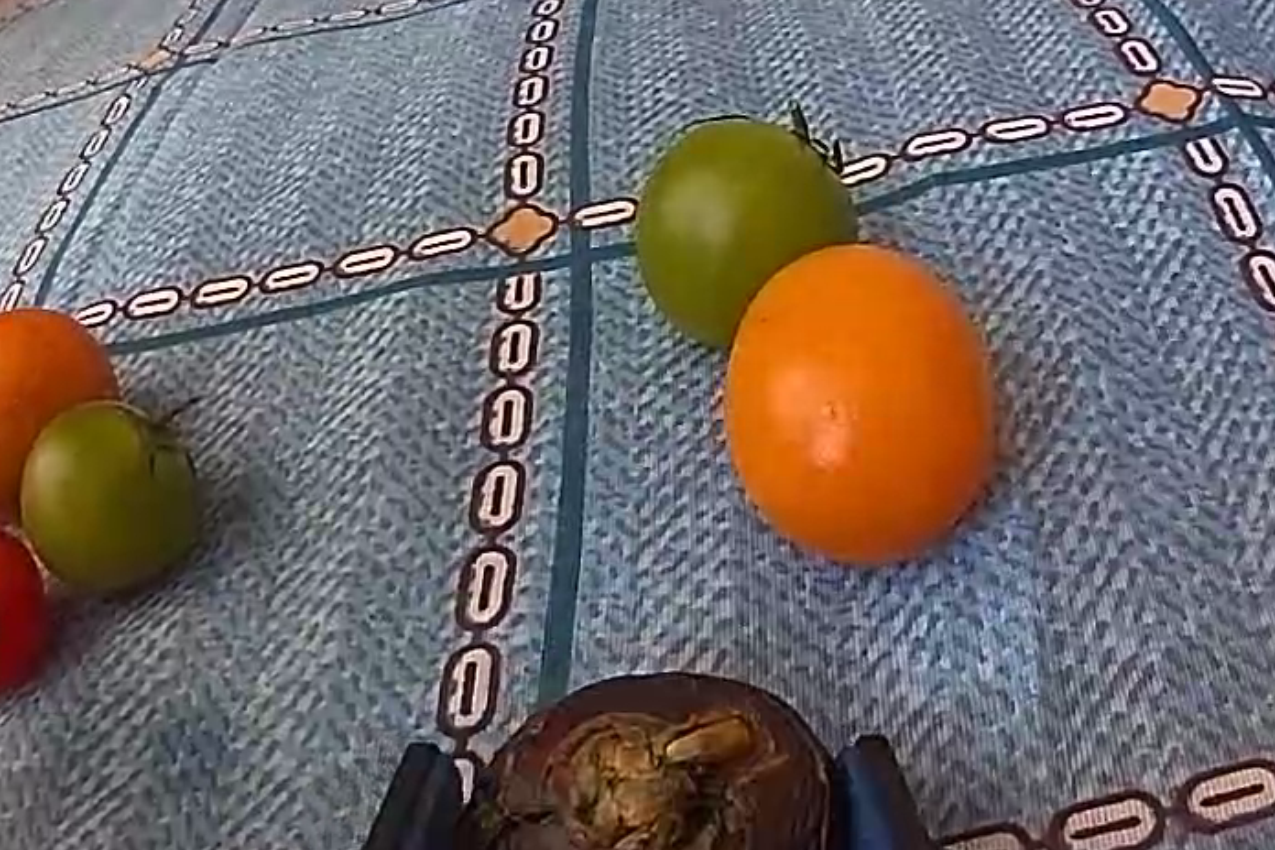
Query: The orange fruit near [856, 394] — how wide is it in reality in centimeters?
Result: 3.4 cm
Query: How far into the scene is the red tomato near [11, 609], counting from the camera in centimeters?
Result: 15.4 cm
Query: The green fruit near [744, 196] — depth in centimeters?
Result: 15.9 cm
